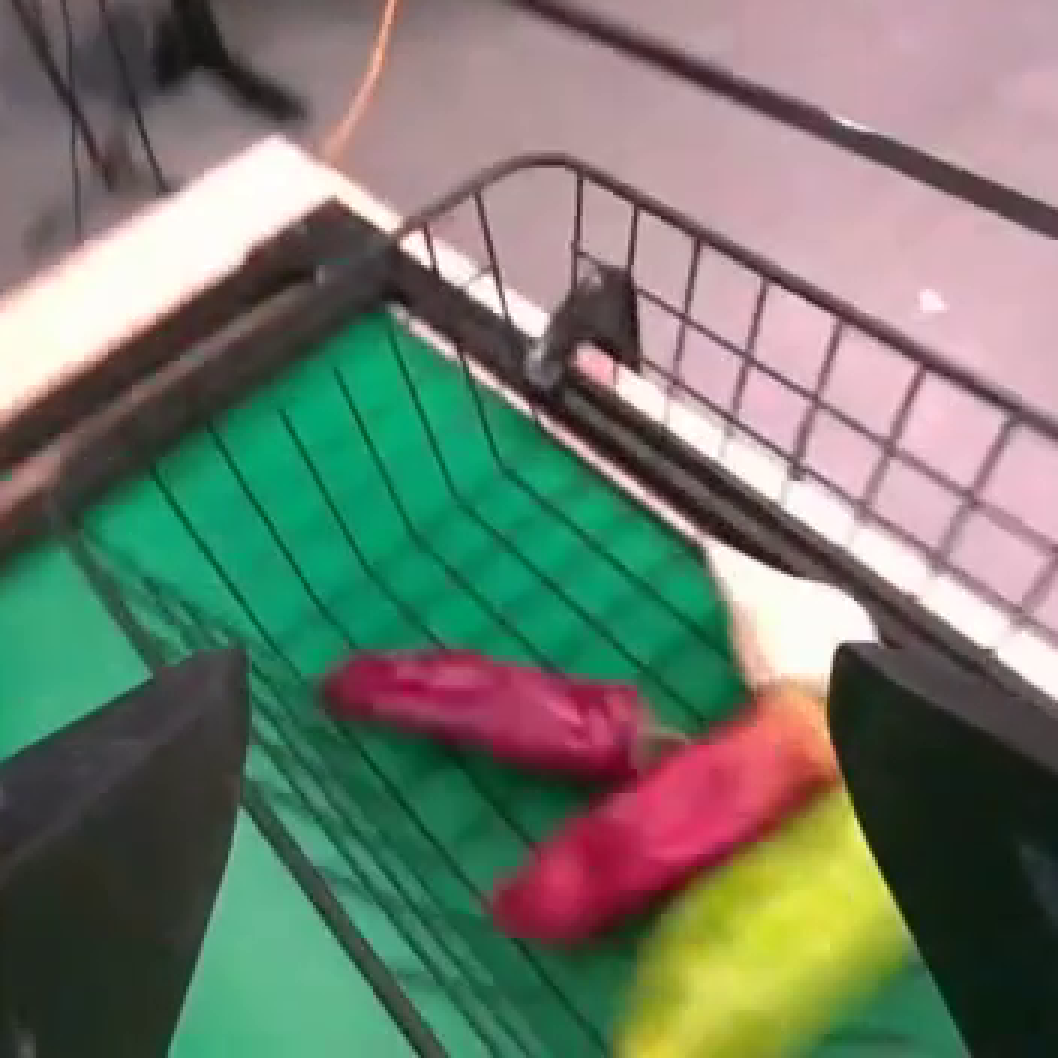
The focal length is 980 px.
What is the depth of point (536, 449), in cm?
45.5
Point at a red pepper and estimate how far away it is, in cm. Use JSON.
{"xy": [560, 725], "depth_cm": 34.1}
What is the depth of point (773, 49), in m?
2.104
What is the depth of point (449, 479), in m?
0.450
